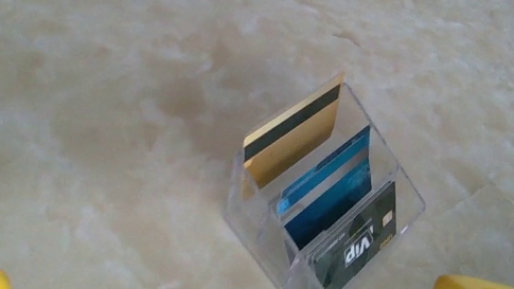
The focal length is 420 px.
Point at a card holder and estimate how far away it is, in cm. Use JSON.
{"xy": [313, 255], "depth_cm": 24.1}
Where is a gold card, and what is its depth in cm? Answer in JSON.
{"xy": [286, 138], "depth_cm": 25.5}
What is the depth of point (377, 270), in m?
0.299
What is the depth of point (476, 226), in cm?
33.9
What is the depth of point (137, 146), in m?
0.291
